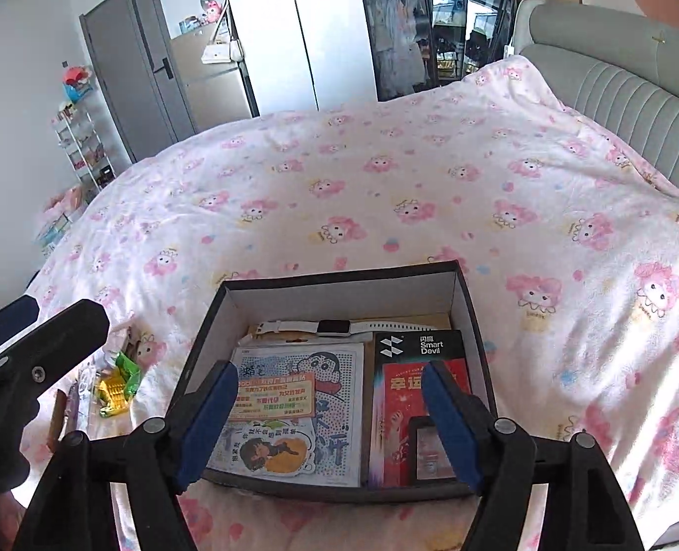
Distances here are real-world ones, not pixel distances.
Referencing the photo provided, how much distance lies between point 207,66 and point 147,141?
117.1 cm

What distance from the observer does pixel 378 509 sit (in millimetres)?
230

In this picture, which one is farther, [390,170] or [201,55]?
[201,55]

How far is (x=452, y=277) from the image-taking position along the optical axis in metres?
0.348

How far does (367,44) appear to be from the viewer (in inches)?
56.81

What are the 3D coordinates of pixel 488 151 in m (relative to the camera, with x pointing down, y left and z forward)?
(-0.309, -0.371, 0.653)

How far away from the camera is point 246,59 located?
1492 mm

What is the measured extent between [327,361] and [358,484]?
0.478ft

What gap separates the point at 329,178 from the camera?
702 millimetres

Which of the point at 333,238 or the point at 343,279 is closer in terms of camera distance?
the point at 343,279

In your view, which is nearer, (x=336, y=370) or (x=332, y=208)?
(x=336, y=370)

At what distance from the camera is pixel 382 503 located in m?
0.232

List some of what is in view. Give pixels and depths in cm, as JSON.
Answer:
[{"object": "orange card", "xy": [273, 397], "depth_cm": 31.7}, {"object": "cartoon sheet", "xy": [339, 421], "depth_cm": 28.5}, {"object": "white watch", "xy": [333, 327], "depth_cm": 38.9}]

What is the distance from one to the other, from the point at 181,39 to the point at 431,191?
2.006m

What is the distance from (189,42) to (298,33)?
0.740m

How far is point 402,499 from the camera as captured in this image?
0.219m

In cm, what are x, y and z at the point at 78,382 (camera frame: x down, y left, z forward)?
(18.8, 46.1, 37.2)

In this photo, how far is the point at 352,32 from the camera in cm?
138.9
